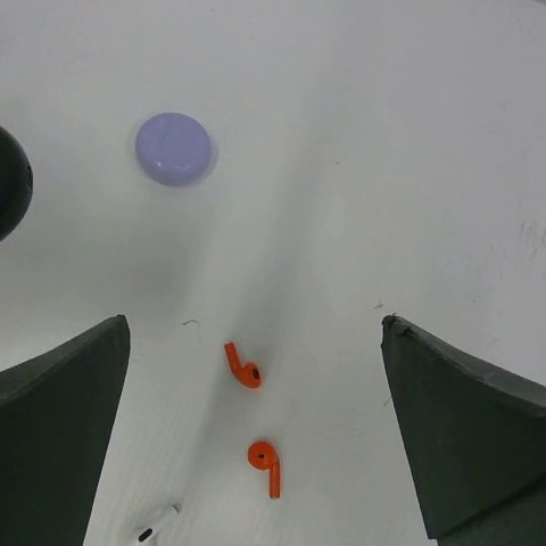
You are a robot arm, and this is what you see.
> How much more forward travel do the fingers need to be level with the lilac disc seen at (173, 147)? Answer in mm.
~162 millimeters
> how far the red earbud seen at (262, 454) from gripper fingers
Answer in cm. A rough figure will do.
~13 centimeters
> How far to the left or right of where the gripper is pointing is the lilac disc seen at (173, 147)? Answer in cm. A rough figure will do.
5 centimeters left
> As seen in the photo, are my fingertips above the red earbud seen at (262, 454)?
yes
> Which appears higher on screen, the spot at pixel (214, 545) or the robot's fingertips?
the robot's fingertips
